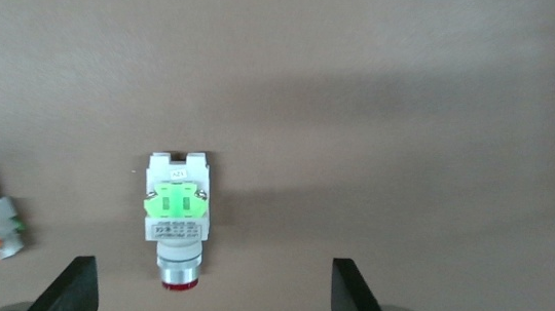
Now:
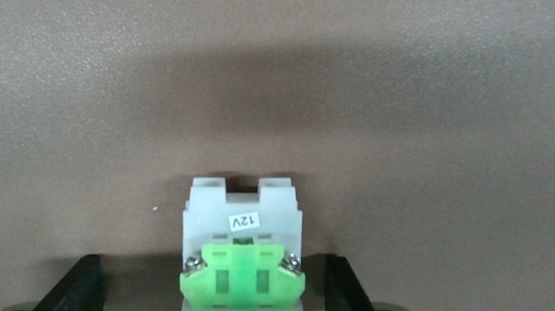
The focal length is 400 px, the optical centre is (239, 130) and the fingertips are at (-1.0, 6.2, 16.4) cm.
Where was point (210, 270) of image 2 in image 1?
[159, 197]
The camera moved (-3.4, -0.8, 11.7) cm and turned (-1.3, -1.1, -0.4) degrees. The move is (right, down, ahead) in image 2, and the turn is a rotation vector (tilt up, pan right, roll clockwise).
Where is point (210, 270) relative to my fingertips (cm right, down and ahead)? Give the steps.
In image 1: (159, 197)
Lens distortion: small
Corrected for the turn = (159, 197) rotated by (1.3, 1.1, 0.4) degrees = (167, 187)
Disparity in y = 187 - 270 = -83 px
Pixels from centre = 187 - 130 = 57 px
Depth = (focal length × move down - pixels from centre × move ahead) / disparity = (400 × (-0.8) - 57 × 11.7) / (-83) = (-320 - 666.9) / (-83) = -986.9 / (-83) = 11.9 cm
Right of the camera = (x - centre x) × depth / focal length = (210 - 239) × 11.9 / 400 = -0.9 cm
Down from the camera = (y - centre y) × depth / focal length = (270 - 130) × 11.9 / 400 = 4.2 cm
From the fingertips = (right, down, depth) - fingertips = (-0.9, 4.2, 11.9) - (-1.0, 6.2, 16.4) = (0.1, -2.0, -4.5) cm
Would the fingertips close on that exact spot? no
